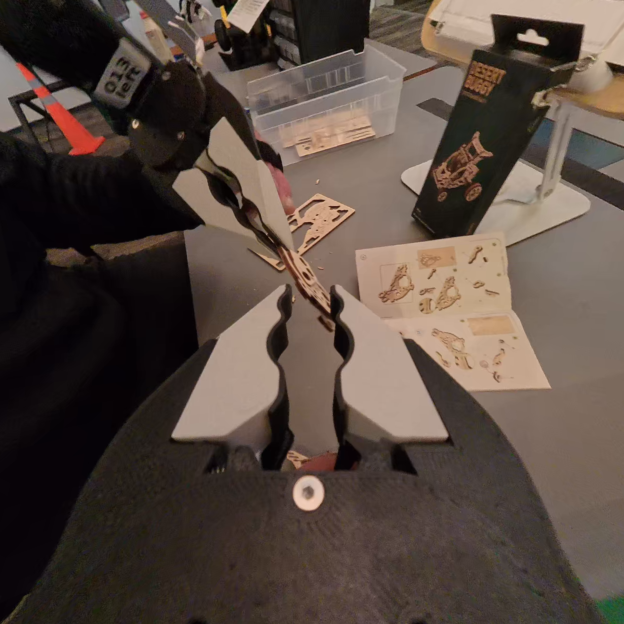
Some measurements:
Q: What's the depth of the point at [73, 148] in this frame? Round it.
A: 110 inches
Q: What is the depth value of the point at [15, 221]? Round it.
A: 11 inches
Q: How far away does the point at [187, 172] sit from the point where this was shot? Round it.
A: 8 inches
Q: Which is closer to where the photo was taken from, the point at [126, 58] or the point at [163, 437]?
A: the point at [163, 437]
Q: What is the depth value of the point at [341, 222]? Round it.
A: 17 inches
Q: Need depth of the point at [387, 321] from the camera. Round it.
A: 12 inches
Q: I need the actual distance from the point at [163, 437] to the point at [126, 58], not the on-screen one. Round it.
A: 9 inches
